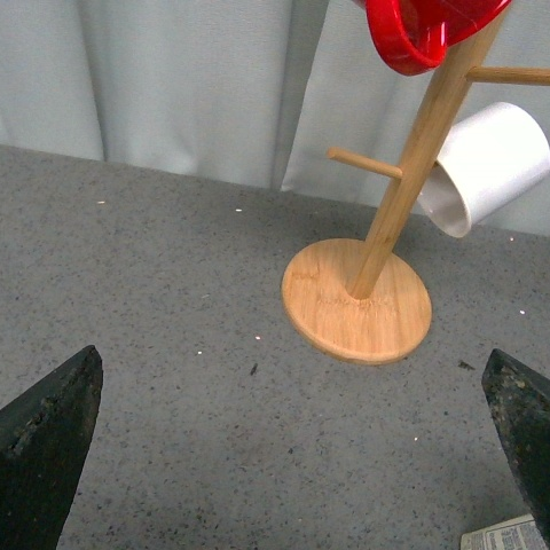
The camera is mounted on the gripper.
Input: Where should a robot be, left or right of the cup, to pull it away from the side edge of the picture it's nearest?
Output: left
Input: Using a depth slice that isolates whichever of the cup and the red mug is nearer, would the slice contain the red mug?
Output: yes
Input: If a sonar at the camera pinged, whose echo would come back last, the cup or the red mug?
Output: the cup
Input: If the image is read out row by row starting from the top, is the cup reached before the red mug?
Output: no
Input: To move the red mug away from the middle of the image, do I slide it right or left?
Output: right
